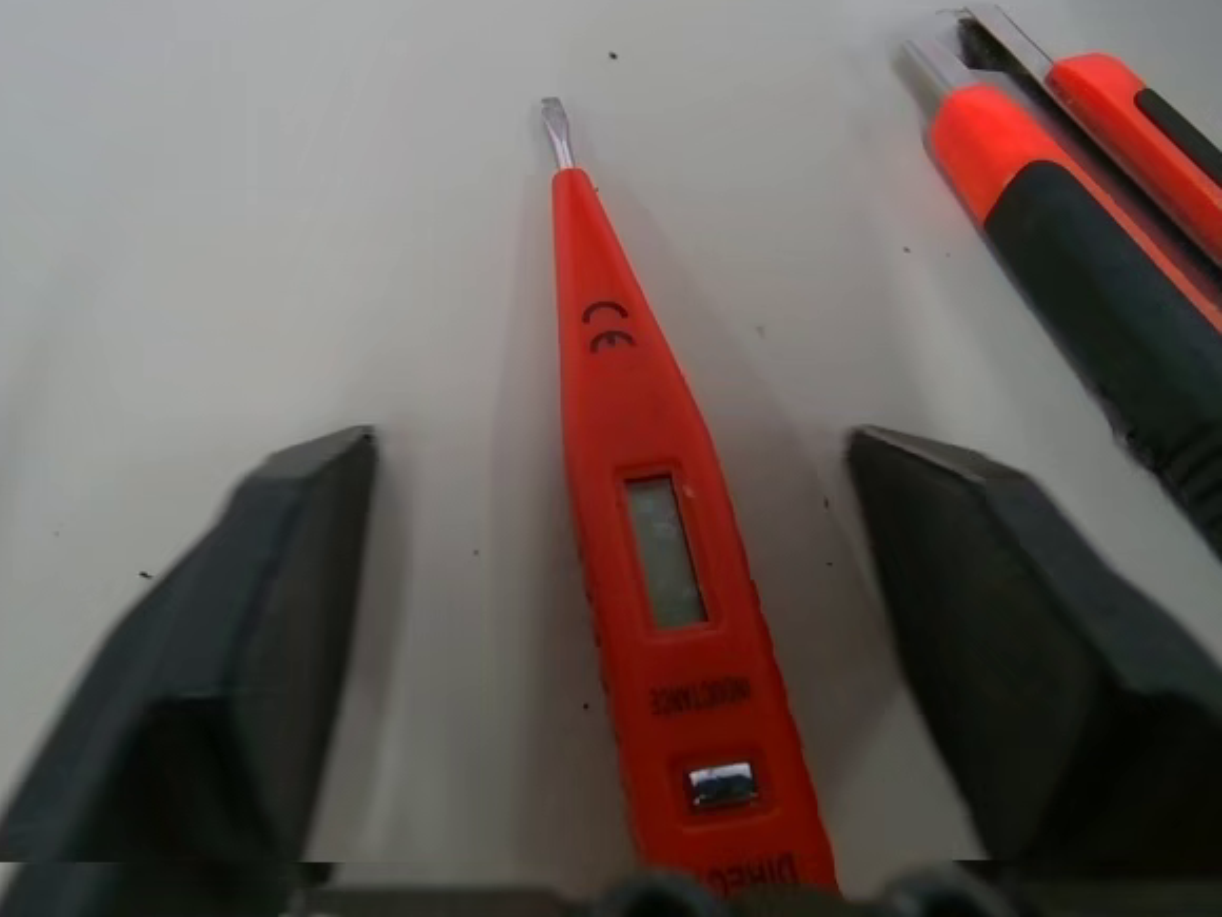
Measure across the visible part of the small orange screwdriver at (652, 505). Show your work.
True span ≈ 1.8 cm
Edge pixels: (574, 528), (728, 484)
Apparent span = √((728 - 574)² + (528 - 484)²) = 160 px
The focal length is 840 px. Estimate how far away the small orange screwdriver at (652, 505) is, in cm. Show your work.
Depth = focal length · true span / apparent span = 840 · 1.8 / 160 = 9.4 cm
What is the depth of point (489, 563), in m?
0.10
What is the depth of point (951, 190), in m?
0.12
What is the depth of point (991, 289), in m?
0.12
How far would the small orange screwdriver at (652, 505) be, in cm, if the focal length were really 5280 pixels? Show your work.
Depth = focal length · true span / apparent span = 5280 · 1.8 / 160 = 59.4 cm
